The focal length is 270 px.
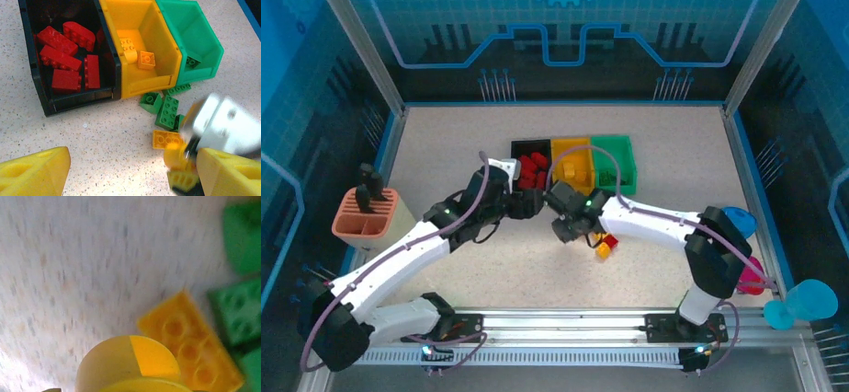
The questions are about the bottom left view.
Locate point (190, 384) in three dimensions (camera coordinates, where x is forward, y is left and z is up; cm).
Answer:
(14.7, -3.3, -5.0)

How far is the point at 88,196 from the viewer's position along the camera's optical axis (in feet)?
0.525

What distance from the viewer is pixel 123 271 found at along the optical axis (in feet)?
0.534

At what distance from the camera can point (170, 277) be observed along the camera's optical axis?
16.5 cm

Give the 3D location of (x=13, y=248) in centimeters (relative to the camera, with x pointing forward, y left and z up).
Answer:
(15.7, 6.9, 2.7)

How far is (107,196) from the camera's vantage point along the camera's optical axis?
161 mm

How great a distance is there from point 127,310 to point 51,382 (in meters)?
0.064

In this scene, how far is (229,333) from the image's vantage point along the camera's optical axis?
0.149 m

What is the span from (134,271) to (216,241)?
0.177 ft

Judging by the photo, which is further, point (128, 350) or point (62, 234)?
point (62, 234)

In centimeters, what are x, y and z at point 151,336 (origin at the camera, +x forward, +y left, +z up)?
(14.4, -1.1, -2.3)

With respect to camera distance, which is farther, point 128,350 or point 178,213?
point 178,213

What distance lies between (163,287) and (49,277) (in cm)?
6.9

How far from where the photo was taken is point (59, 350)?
16.1 centimetres

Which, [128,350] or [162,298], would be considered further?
[162,298]

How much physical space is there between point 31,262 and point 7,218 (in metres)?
0.029

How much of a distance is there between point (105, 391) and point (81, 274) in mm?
107

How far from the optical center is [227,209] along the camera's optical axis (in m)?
0.156

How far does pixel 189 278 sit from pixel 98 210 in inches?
2.69

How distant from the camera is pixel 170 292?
0.166 meters

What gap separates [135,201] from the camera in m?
0.162
